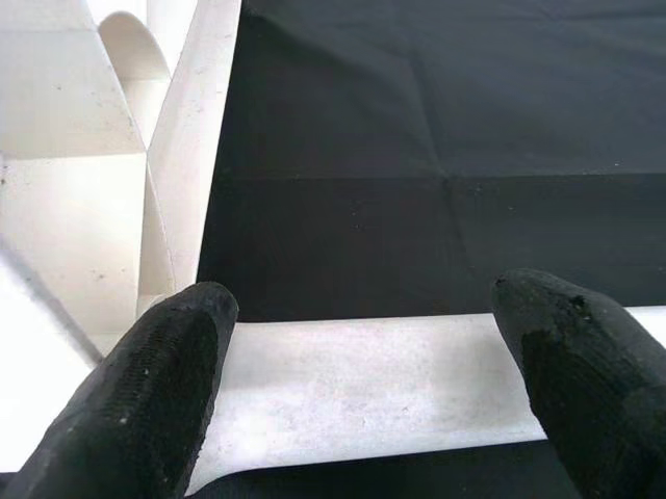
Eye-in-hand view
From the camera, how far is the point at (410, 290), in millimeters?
Approx. 178 millimeters.

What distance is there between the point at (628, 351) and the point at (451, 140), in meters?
Approx. 0.198 meters.

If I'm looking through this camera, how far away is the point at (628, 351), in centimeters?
Approx. 6.4 centimeters.

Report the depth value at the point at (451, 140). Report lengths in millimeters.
Approx. 244 millimeters.

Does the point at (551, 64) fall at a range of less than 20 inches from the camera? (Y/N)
Y.

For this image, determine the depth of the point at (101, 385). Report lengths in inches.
Approx. 2.4 inches.

